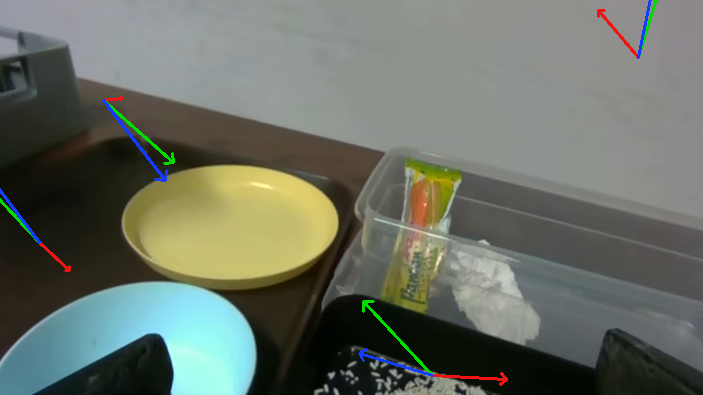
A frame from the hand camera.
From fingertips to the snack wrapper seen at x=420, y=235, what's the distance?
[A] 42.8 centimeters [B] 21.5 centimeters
B
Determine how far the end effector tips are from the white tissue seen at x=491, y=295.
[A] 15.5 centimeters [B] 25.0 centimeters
B
